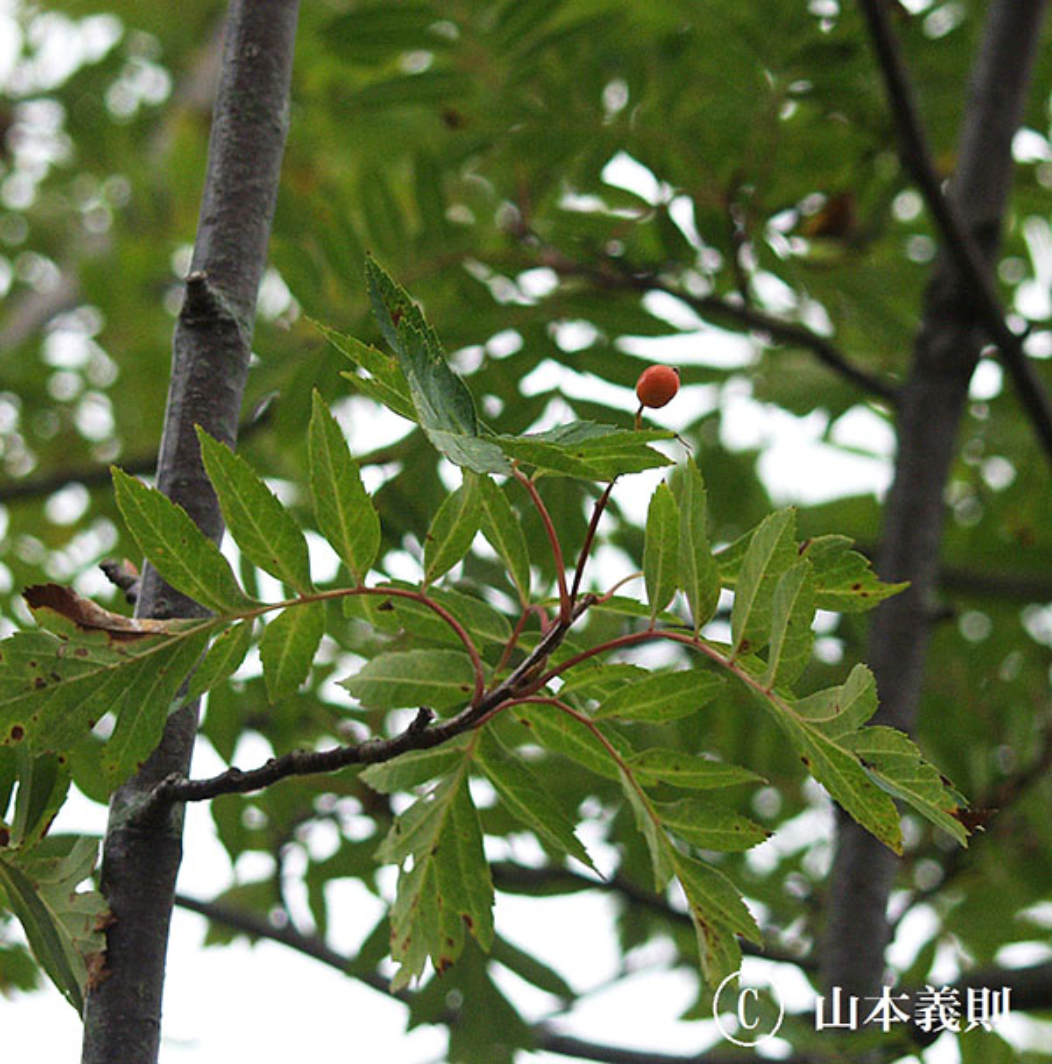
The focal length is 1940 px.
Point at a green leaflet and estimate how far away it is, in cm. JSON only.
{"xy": [439, 879], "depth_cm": 40.6}
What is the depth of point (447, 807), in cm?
40.4
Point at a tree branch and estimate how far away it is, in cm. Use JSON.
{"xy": [374, 745], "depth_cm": 38.2}
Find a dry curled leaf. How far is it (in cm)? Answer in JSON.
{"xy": [90, 612], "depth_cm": 36.9}
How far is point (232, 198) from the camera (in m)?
0.44
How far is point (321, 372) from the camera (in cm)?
57.2
